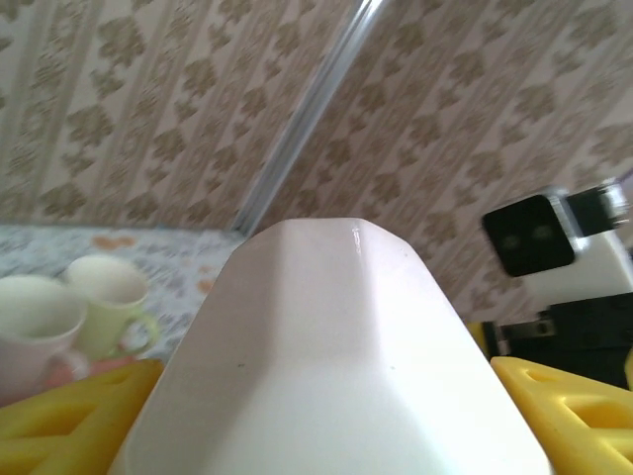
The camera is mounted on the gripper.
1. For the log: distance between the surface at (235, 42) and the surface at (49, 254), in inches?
17.7 inches.
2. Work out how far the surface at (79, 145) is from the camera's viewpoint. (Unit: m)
0.585 metres.
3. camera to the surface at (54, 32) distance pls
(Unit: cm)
47.8 centimetres.
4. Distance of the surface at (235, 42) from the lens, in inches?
26.1 inches.
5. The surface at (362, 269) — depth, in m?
0.084 metres.
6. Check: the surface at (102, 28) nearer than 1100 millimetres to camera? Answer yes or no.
Yes.
